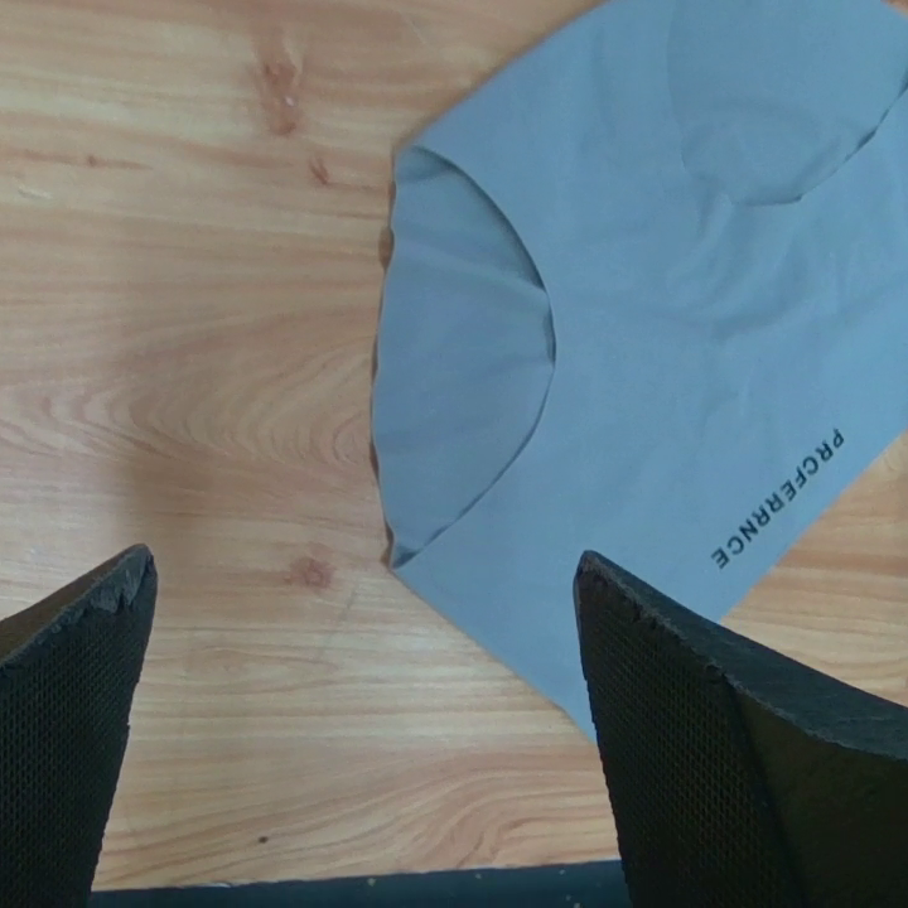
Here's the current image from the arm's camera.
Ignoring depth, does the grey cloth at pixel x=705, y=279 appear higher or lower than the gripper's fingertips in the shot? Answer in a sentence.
In the shot, the grey cloth at pixel x=705, y=279 appears higher than the gripper's fingertips.
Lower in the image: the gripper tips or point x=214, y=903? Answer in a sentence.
Point x=214, y=903 is lower in the image.
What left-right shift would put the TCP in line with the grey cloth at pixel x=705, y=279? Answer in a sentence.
The off-center distance of the grey cloth from the gripper centerline is 13.4 cm right.
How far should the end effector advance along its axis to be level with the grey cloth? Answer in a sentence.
Looking down the gripper's axis, the fingertips are behind the grey cloth by 18.5 cm.
